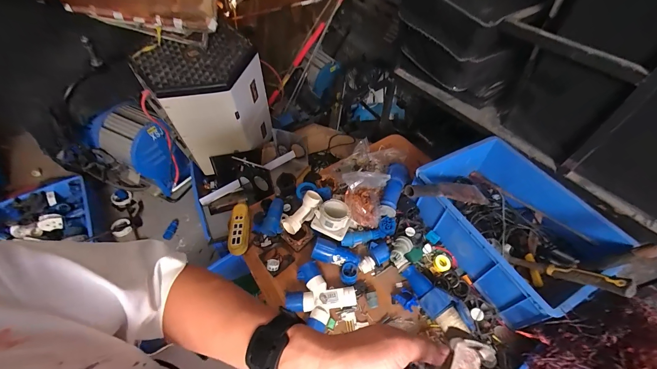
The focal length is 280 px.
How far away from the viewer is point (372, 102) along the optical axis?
1707 millimetres

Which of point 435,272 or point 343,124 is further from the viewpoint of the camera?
point 343,124

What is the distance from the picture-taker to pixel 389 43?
4.540 feet

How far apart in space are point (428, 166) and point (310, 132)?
87.1 cm

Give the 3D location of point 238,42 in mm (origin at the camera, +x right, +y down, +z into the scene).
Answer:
(-389, -611, 1212)

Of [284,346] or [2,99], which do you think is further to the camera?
[2,99]

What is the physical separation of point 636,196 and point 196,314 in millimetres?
1103

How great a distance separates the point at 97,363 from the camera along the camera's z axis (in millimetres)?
252

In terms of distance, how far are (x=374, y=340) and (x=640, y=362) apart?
69.1 cm

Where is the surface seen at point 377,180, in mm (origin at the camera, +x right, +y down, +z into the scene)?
(147, -13, 845)

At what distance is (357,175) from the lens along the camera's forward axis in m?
0.817

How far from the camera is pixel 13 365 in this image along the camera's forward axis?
18.3cm

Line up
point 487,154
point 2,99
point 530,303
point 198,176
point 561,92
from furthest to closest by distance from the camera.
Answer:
point 198,176, point 2,99, point 487,154, point 561,92, point 530,303

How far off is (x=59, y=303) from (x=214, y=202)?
1.126 metres

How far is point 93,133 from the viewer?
1.439m

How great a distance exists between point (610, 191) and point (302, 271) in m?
0.916

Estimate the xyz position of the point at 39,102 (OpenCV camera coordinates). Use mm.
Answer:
(-1128, -319, 1099)

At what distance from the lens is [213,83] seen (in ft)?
3.563

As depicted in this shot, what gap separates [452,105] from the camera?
1091 millimetres

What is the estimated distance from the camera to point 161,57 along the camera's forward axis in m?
1.119

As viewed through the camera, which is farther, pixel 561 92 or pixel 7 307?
pixel 561 92

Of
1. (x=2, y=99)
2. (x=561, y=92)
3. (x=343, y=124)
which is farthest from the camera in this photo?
(x=343, y=124)

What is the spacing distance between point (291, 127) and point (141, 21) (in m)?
0.885
